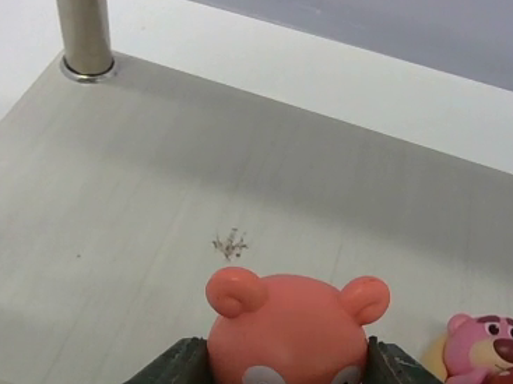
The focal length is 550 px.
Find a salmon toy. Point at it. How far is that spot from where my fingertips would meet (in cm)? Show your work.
Where the fingertips would meet: at (279, 331), depth: about 14.9 cm
Salmon toy: at (285, 341), depth: about 12.5 cm
Forward = object depth - fingertip depth = 12.5 - 14.9 = -2.4 cm
Right of the fingertips: about 0.2 cm
Down from the fingertips: about -0.1 cm
Distance = sqrt(forward^2 + right^2 + down^2) = sqrt((-2.4)^2 + 0.2^2 + (-0.1)^2) = 2.4 cm
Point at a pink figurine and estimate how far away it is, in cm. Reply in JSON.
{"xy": [481, 346], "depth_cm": 20.3}
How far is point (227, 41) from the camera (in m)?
0.454
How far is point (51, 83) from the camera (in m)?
0.300
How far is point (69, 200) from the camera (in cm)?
25.5
